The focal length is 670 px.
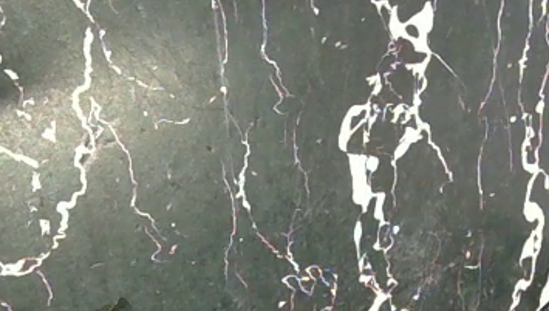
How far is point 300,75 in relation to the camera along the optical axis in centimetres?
25.8

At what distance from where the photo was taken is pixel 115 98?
0.705ft

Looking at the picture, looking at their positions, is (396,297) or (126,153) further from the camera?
(396,297)

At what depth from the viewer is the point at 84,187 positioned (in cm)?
21.6

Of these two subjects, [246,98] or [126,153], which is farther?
[246,98]

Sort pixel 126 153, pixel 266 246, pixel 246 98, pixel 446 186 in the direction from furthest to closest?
pixel 446 186
pixel 266 246
pixel 246 98
pixel 126 153

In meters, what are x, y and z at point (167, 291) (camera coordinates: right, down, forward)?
(-0.039, 0.050, 0.247)

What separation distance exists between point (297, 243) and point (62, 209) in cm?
10.3

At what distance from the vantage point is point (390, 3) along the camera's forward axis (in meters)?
0.28

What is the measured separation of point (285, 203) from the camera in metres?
0.27

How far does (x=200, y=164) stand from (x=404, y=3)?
112 mm

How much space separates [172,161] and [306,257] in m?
0.08

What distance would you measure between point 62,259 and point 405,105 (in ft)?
0.53

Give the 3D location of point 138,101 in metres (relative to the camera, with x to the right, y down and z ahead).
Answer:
(-0.042, -0.016, 0.220)

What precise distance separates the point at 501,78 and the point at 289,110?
139 mm

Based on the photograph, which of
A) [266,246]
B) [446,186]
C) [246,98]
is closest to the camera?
[246,98]

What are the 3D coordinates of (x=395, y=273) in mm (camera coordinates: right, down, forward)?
(62, 60, 332)

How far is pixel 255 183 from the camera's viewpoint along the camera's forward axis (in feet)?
0.85

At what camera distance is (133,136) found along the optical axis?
8.73 inches

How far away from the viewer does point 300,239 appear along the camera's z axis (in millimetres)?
283

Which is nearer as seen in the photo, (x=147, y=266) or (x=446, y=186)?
(x=147, y=266)

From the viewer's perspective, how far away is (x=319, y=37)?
258mm

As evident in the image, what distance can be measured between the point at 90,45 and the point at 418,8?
0.14m
